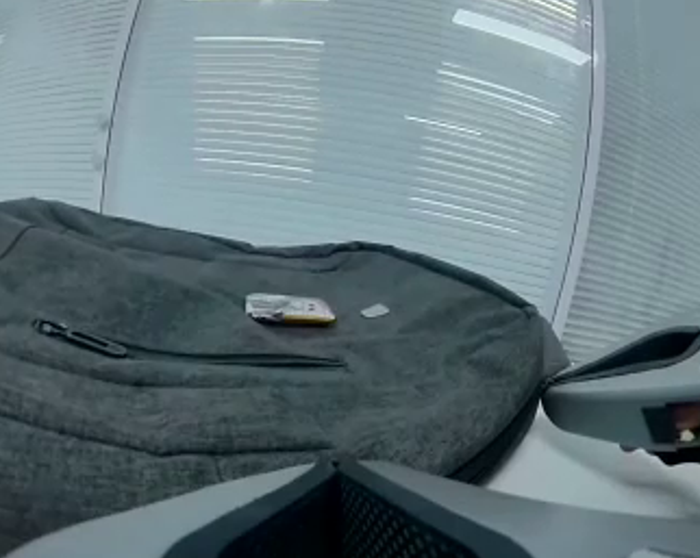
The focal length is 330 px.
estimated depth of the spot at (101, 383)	0.102m
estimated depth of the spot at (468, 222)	0.687m
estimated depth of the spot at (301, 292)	0.306m
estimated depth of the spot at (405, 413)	0.139m
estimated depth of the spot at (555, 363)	0.251m
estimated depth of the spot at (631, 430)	0.114m
